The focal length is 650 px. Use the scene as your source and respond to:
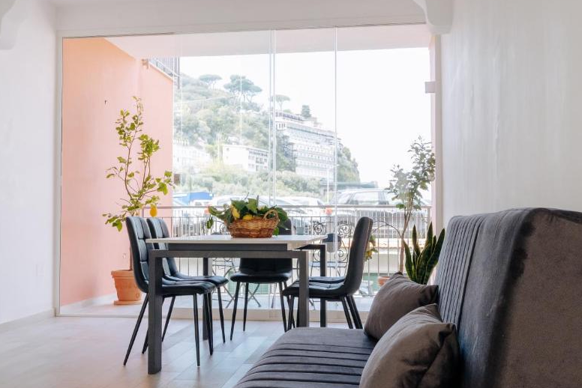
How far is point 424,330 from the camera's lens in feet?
4.72

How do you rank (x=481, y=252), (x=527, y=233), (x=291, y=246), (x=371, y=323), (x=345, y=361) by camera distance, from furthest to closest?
(x=291, y=246) > (x=371, y=323) > (x=345, y=361) > (x=481, y=252) > (x=527, y=233)

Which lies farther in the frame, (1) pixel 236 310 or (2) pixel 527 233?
(1) pixel 236 310

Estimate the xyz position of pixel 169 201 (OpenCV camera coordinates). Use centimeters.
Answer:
(-125, 8, 658)

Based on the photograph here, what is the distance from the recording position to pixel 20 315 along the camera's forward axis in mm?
5385

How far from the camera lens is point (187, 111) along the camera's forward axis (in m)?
6.12

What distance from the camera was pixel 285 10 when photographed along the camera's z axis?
5.85 m

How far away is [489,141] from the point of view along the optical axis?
2965 millimetres

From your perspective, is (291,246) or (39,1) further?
(39,1)

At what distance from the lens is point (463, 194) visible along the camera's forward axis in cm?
399

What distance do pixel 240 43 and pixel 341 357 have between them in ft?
14.2

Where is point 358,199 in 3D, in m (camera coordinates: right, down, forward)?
(0.63, 0.05, 6.08)

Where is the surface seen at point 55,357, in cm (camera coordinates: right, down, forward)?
(-154, 108, 419)

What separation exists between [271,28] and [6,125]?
95.6 inches

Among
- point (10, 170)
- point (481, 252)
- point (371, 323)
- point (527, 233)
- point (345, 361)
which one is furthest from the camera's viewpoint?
point (10, 170)

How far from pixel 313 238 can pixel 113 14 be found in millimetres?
3219

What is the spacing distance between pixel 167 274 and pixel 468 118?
2280 mm

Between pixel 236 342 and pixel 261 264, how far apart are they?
625 millimetres

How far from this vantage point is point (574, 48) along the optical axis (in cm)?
152

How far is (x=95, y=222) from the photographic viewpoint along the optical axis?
6.99m

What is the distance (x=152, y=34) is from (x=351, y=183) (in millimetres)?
2329

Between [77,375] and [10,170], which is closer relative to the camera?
[77,375]

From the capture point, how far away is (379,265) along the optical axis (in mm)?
6566
